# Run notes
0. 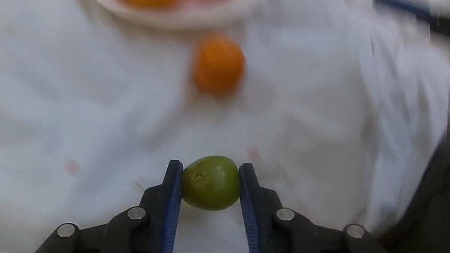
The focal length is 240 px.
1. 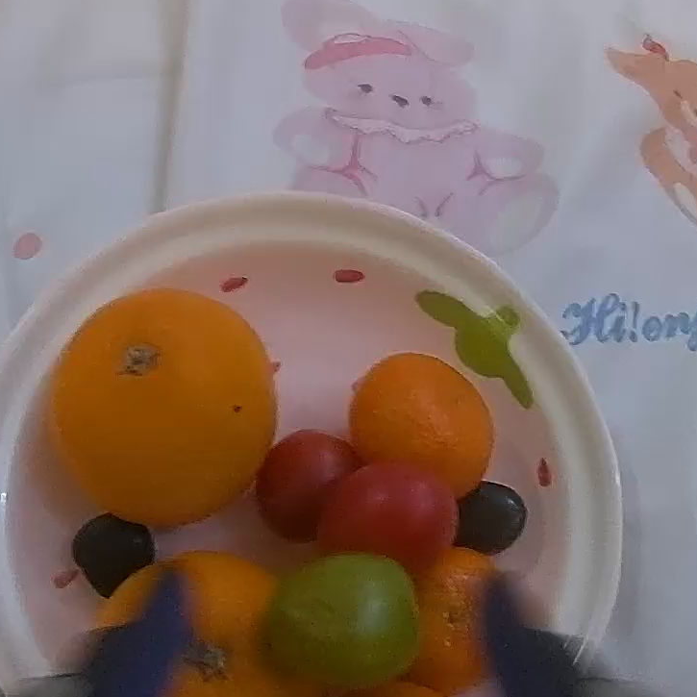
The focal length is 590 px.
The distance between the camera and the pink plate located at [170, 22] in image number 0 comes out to 17 cm.
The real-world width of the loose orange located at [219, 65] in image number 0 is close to 4 cm.
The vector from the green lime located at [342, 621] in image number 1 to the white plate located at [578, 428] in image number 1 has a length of 11 cm.
